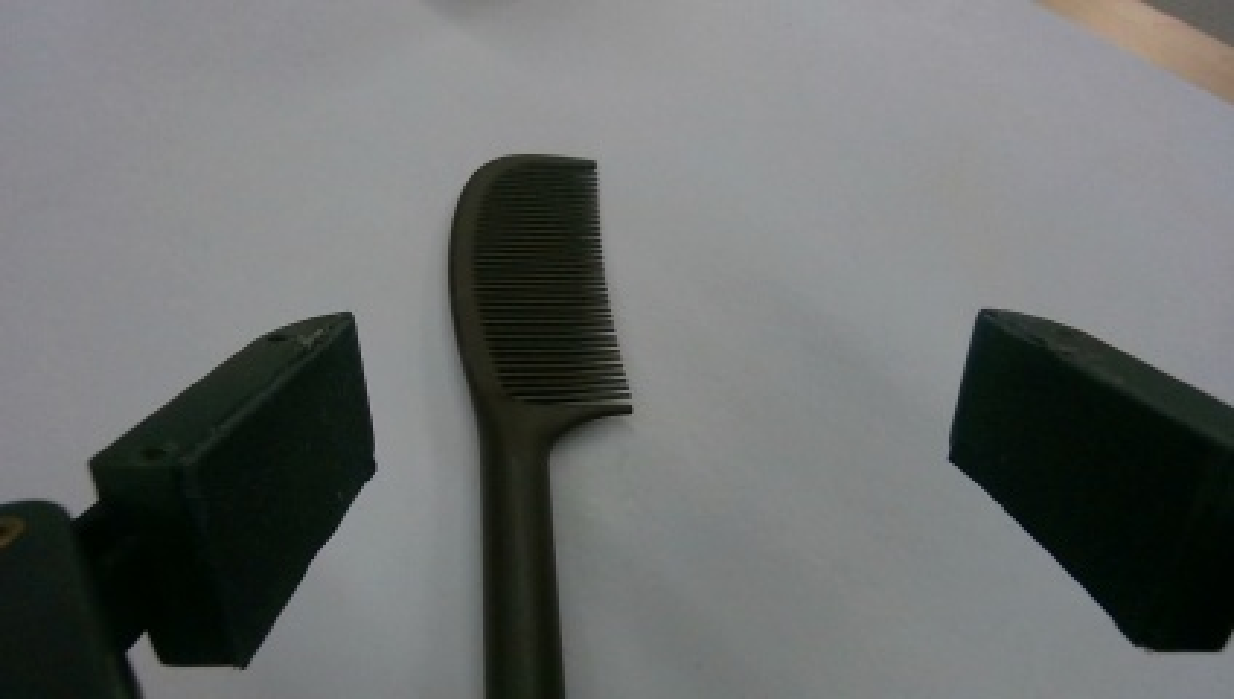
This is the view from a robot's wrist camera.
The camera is 0.180 m above the table.
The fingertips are 0.078 m off the table.
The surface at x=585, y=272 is 0.000 m above the table.
